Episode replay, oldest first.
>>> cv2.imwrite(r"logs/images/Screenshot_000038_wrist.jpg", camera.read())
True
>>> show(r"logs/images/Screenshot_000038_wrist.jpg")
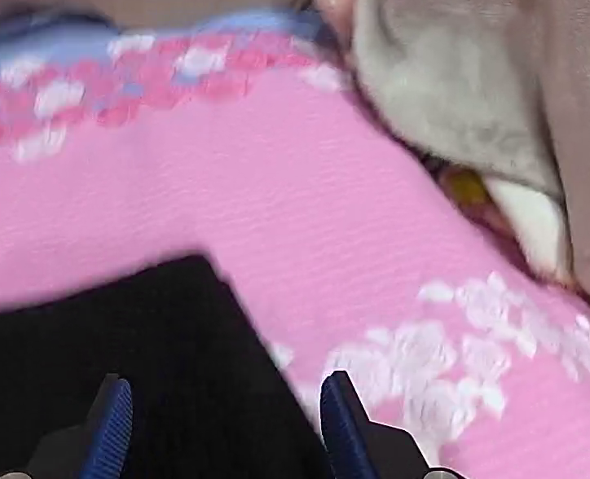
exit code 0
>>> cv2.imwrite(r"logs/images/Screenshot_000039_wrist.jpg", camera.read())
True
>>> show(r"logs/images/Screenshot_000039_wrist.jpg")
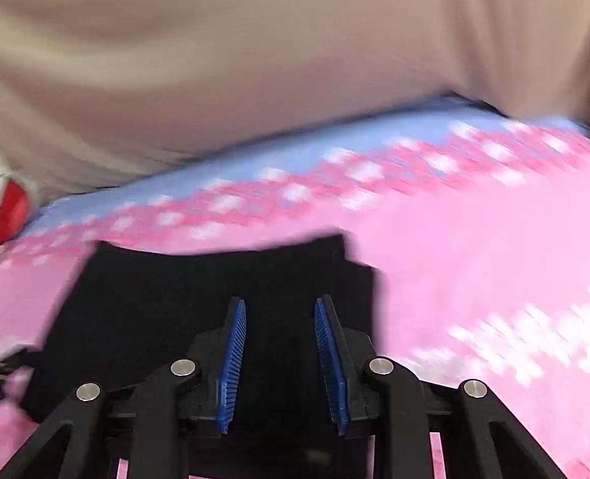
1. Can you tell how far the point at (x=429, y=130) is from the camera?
About 41.0 cm.
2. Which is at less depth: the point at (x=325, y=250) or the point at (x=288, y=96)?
The point at (x=325, y=250).
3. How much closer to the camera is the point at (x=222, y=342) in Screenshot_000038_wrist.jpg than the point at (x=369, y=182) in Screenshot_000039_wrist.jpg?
16.6 cm.
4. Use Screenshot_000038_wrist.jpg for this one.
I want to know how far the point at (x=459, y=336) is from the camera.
About 22.2 cm.
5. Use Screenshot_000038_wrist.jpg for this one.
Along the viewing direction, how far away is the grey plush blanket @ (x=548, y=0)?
About 22.9 cm.
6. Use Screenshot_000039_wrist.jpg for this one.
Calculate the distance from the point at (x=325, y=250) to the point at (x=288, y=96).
About 25.1 cm.
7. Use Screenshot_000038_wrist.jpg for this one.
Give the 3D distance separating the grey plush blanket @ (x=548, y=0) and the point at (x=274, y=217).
About 19.6 cm.
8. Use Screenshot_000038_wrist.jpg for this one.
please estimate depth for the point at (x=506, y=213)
About 27.9 cm.
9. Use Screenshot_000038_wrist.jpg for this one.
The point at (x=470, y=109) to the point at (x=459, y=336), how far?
About 14.5 cm.
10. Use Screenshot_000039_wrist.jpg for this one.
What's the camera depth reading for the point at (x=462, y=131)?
About 39.3 cm.
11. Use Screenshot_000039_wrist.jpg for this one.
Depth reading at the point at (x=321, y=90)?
About 41.3 cm.
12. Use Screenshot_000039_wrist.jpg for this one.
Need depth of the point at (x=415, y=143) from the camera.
About 39.8 cm.
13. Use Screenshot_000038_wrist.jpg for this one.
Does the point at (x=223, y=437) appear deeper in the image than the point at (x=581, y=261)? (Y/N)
N.
